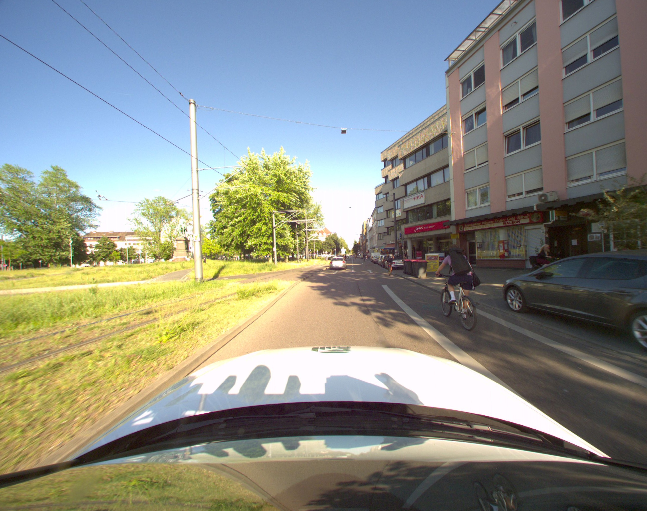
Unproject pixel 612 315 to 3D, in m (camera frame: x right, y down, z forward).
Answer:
(4.57, 0.97, 3.89)

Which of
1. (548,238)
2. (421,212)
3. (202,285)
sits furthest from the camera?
(421,212)

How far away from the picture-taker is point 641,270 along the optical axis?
3.64 metres

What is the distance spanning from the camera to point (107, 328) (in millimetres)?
5485

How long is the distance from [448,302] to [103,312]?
9708 millimetres

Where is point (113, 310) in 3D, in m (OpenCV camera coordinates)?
(-6.74, 1.76, 7.62)

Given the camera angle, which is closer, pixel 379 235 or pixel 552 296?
pixel 552 296

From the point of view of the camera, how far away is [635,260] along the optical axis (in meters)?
3.74

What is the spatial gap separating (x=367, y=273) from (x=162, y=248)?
79732mm

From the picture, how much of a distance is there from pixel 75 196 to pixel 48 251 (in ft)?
43.0

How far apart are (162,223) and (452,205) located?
8717 centimetres

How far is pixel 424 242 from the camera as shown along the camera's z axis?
48342mm

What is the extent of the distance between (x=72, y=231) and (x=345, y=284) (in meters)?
70.0

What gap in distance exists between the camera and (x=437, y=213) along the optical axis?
30879 millimetres

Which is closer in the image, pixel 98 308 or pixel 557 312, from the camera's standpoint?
pixel 557 312

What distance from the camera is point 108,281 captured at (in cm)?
1872

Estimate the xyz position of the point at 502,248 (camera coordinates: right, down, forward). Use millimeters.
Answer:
(12134, -369, 16818)

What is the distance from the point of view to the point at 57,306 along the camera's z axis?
7441 mm

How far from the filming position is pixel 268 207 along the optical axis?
3121 cm

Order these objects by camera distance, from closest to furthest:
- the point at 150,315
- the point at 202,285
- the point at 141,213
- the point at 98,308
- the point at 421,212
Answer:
the point at 150,315, the point at 98,308, the point at 202,285, the point at 421,212, the point at 141,213

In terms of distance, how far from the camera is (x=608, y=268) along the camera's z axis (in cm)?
403

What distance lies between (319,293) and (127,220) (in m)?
89.0
